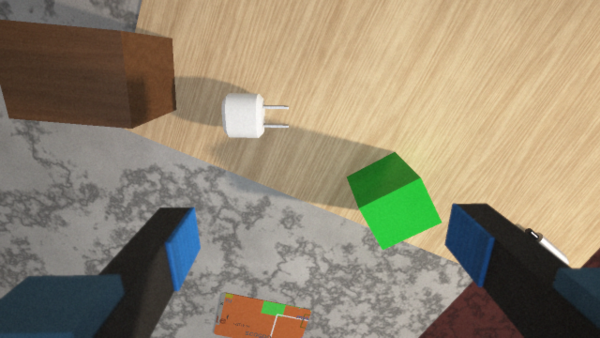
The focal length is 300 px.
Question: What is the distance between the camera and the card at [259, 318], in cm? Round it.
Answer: Maybe 29 centimetres.

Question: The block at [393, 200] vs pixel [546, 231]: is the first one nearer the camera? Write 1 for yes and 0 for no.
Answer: 1

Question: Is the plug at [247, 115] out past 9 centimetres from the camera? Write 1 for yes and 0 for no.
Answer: 1

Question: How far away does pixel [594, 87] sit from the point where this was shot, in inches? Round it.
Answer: Looks like 8 inches.

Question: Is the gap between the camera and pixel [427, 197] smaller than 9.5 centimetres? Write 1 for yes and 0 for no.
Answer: 0

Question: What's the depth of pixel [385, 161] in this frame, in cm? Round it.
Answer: Around 22 centimetres.

